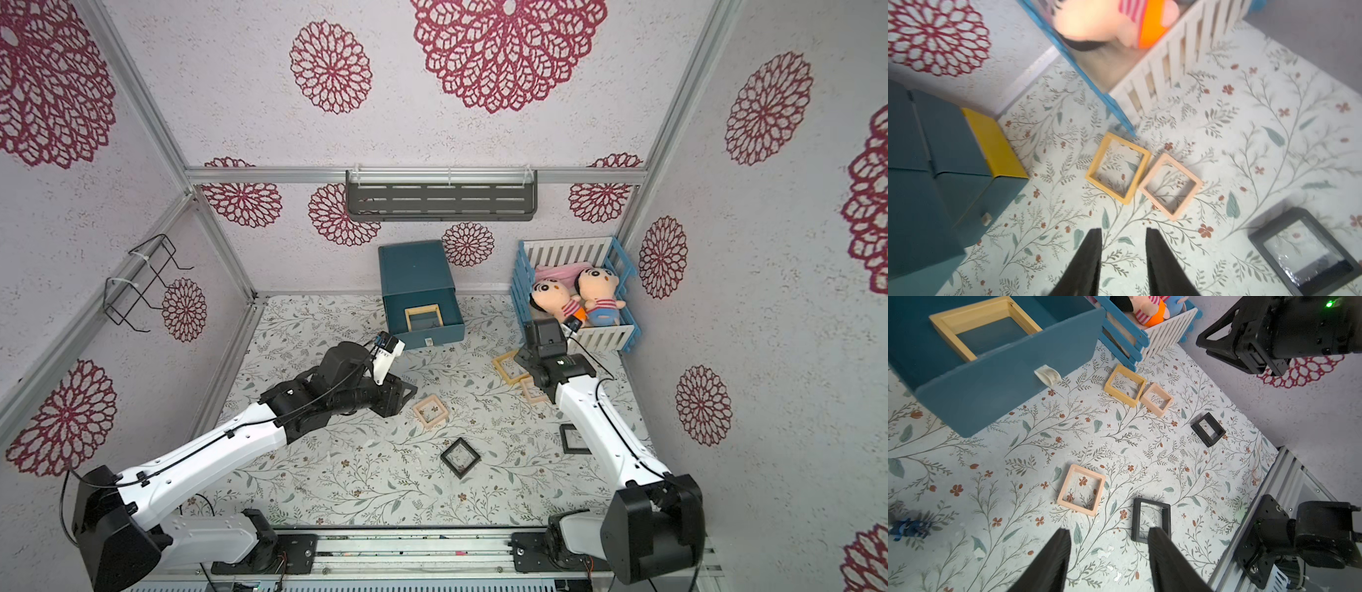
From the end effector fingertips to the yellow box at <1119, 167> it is twenty-one centimetres.
